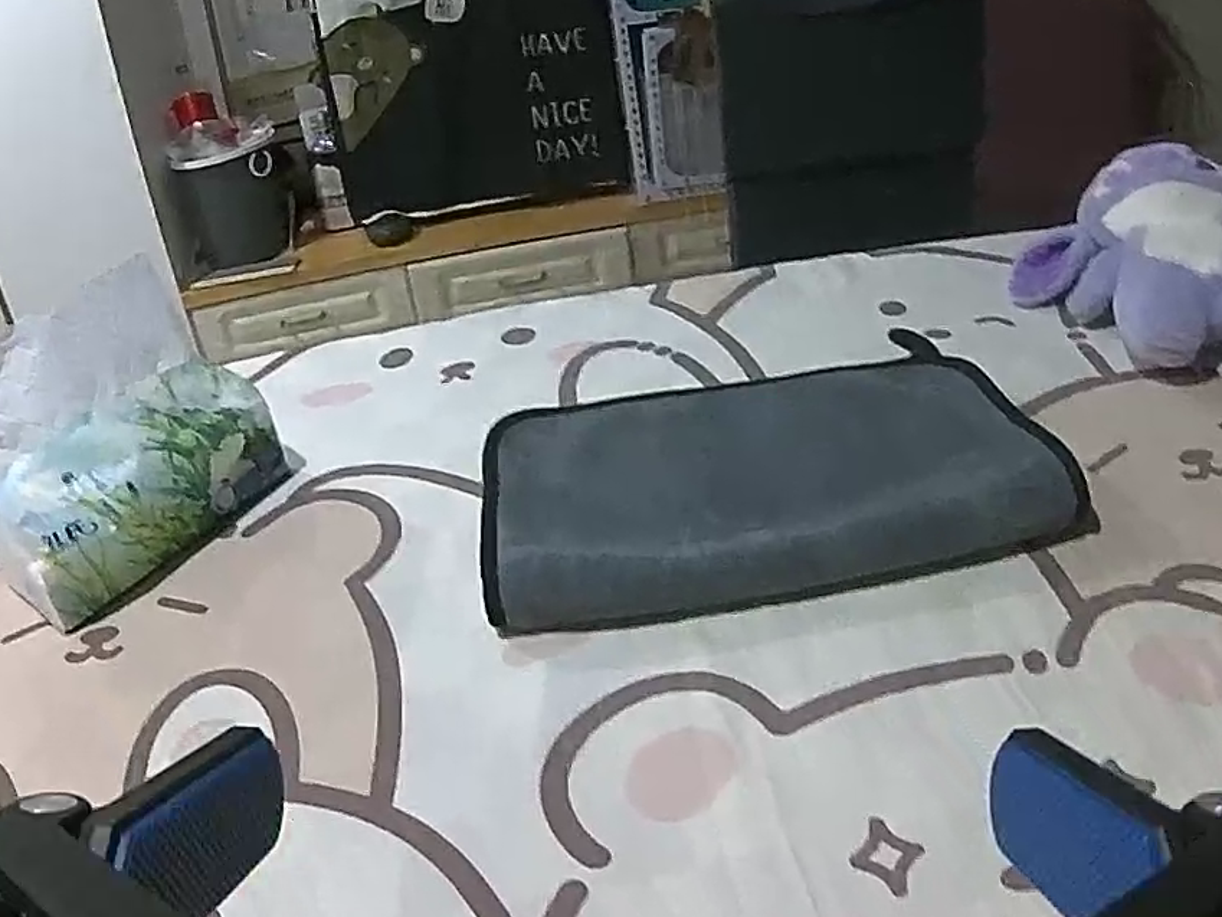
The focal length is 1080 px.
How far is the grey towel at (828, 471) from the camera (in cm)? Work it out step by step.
Actual span ≈ 29.4 cm
Edge pixels: (479, 543), (1043, 427)
Apparent span = sqrt((1043 - 479)^2 + (543 - 427)^2) = 576 px
Distance = focal length * actual span / apparent span = 1080 * 29.4 / 576 = 55.1 cm
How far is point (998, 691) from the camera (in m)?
0.432
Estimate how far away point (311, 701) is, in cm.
47.1
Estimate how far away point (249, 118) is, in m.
2.257
